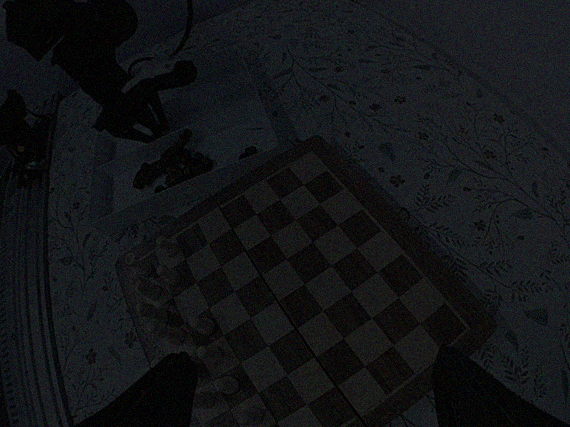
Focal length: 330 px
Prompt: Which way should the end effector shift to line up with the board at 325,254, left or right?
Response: right

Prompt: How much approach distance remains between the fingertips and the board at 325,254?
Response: approx. 19.3 cm

